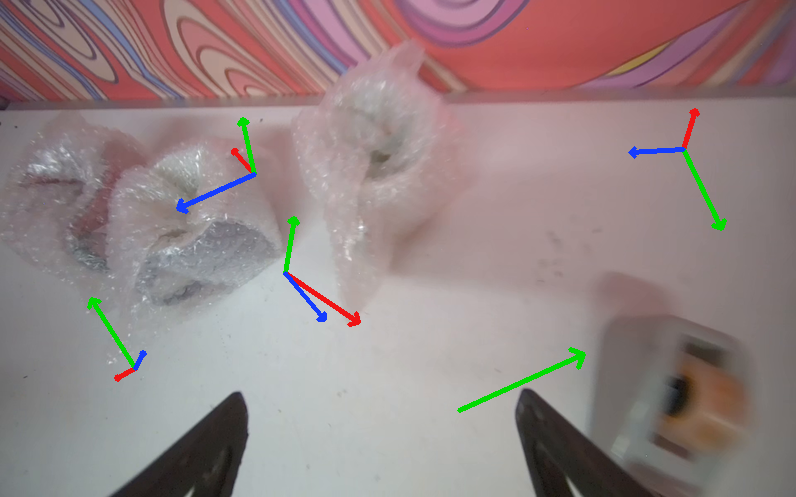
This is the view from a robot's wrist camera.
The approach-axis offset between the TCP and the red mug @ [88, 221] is five inches.
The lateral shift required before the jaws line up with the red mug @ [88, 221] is nine inches to the left.
